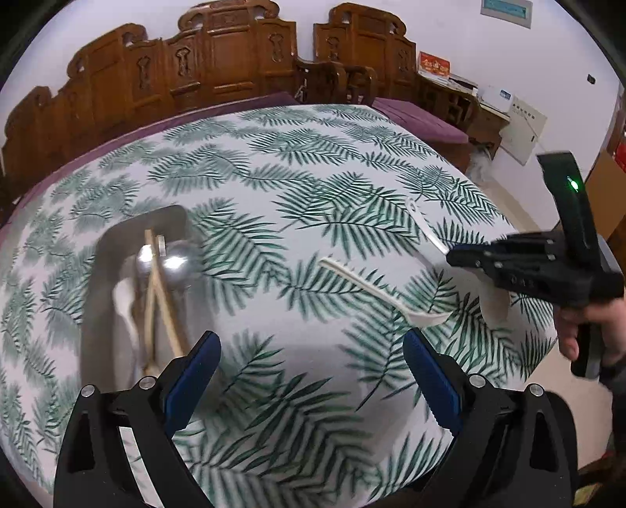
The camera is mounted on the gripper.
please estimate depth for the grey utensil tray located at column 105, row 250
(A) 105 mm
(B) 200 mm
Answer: B
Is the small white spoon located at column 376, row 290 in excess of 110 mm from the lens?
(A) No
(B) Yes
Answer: B
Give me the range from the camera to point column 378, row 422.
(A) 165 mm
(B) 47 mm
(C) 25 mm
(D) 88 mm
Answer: A
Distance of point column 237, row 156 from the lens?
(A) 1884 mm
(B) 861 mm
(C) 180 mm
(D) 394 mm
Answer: D
